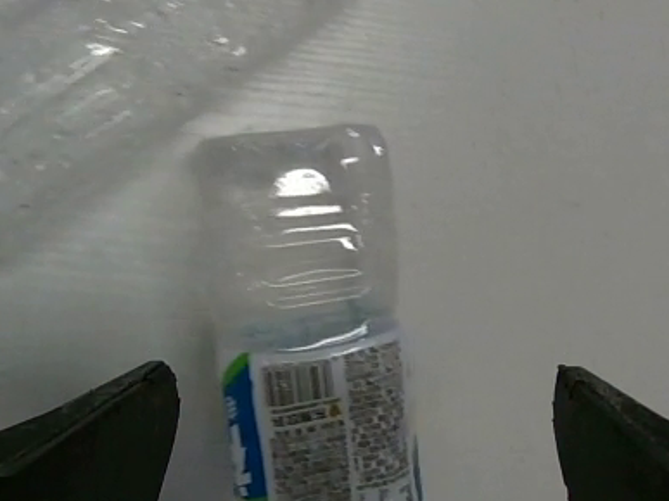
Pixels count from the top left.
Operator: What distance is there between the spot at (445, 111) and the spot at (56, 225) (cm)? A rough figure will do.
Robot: ~15 centimetres
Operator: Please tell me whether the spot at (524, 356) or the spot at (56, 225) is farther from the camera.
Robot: I'd go with the spot at (524, 356).
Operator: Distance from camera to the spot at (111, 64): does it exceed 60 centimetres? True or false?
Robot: False.
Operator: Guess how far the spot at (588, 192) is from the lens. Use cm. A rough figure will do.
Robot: 30 centimetres.
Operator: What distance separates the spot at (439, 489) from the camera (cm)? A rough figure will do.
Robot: Its depth is about 30 centimetres.
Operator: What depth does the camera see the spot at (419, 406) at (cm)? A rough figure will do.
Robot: 29 centimetres, roughly.
